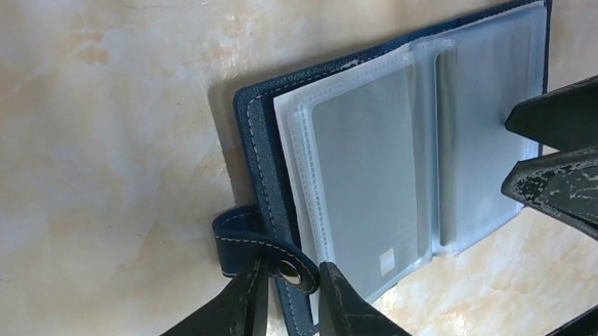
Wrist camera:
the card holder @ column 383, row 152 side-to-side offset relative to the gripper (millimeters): 34 to the right
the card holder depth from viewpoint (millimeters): 163
